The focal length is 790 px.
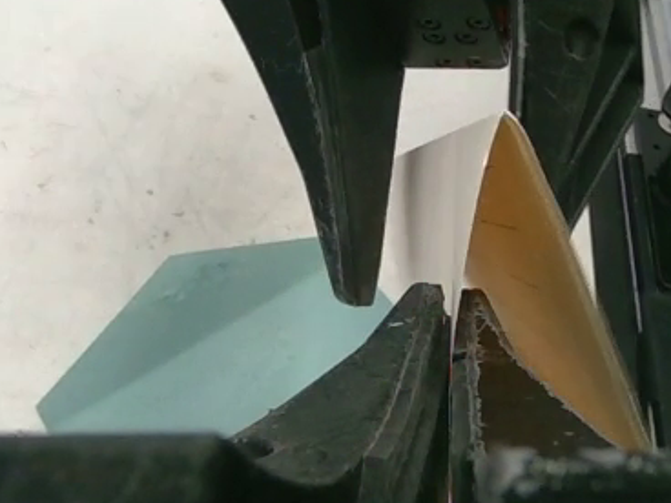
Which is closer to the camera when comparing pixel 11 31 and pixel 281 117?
pixel 281 117

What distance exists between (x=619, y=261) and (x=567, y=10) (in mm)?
471

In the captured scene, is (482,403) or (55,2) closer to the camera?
(482,403)

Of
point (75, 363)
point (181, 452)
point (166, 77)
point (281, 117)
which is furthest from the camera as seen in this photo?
point (166, 77)

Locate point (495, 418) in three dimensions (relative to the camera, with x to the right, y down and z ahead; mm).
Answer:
(17, 18, 83)

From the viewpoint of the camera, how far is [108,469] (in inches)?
1.39

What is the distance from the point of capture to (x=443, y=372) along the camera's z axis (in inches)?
4.64

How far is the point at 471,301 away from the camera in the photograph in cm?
13.0

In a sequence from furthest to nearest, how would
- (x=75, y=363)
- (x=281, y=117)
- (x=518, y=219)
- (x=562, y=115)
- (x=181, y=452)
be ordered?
1. (x=75, y=363)
2. (x=281, y=117)
3. (x=562, y=115)
4. (x=518, y=219)
5. (x=181, y=452)

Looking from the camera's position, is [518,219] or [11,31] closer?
[518,219]

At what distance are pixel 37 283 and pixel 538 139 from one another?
0.452 meters

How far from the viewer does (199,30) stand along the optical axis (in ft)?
2.362

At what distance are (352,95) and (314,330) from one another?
359 millimetres

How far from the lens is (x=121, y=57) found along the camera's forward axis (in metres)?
0.692

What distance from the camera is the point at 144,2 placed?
29.03 inches

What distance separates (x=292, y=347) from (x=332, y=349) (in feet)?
0.086

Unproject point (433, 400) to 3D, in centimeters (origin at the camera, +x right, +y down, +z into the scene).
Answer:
(1.4, 2.0, 10.7)

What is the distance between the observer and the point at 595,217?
0.622 m

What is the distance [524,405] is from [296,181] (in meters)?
0.546

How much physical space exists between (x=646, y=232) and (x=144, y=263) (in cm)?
37.9

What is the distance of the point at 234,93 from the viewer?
2.219ft

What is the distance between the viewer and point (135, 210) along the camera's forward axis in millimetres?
600

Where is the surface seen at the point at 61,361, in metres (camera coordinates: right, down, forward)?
(-0.166, 0.067, 0.529)
